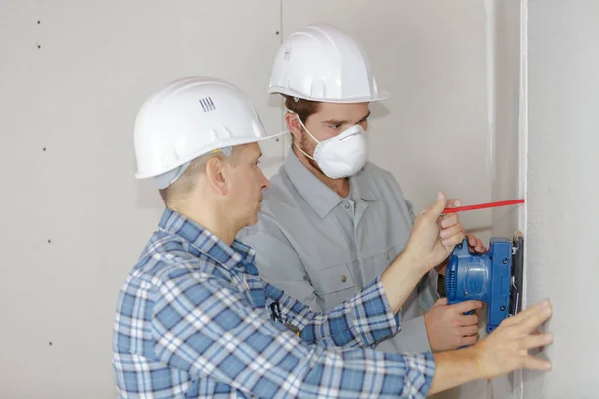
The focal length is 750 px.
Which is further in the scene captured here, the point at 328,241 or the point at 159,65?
the point at 159,65

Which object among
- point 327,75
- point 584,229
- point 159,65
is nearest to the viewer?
point 584,229

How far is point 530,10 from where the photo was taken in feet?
5.09

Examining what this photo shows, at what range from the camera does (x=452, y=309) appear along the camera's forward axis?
185cm

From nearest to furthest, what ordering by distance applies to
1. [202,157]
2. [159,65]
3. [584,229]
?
[584,229]
[202,157]
[159,65]

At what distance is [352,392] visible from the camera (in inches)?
49.8

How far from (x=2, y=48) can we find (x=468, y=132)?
1736mm

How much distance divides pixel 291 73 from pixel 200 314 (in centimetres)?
97

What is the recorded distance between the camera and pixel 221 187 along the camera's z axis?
1.46m

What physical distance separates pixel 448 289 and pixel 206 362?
726mm

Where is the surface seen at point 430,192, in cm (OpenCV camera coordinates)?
(46, -3, 260)

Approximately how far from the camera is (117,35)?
2.69 metres

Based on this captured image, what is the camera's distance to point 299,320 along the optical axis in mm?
1801

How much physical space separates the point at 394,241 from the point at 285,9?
949 mm

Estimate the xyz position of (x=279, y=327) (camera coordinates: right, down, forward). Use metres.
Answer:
(-0.04, 0.22, 1.30)

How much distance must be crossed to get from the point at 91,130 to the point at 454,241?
155cm

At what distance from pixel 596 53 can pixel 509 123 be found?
0.99 m

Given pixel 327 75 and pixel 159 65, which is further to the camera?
pixel 159 65

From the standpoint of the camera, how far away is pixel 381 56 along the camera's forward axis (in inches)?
101

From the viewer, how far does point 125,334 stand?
1.33m

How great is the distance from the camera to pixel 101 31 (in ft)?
8.86

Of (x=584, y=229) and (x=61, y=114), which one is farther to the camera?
(x=61, y=114)

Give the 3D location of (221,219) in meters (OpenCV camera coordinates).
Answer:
(-0.15, 0.04, 1.48)
